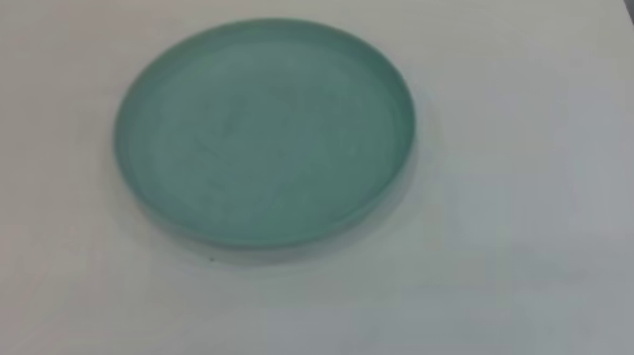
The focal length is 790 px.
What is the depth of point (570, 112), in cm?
58.2
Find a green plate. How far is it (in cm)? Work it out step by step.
Position in the image: (264, 131)
Edge pixels: (115, 132), (413, 132)
Apparent size = 413 − 115 = 298 px
Real size ≈ 20.5 cm
Distance from the camera = focal length × real size / apparent size = 790 × 20.5 / 298 = 54.3 cm
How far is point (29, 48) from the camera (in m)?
0.607
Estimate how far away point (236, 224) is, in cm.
51.9
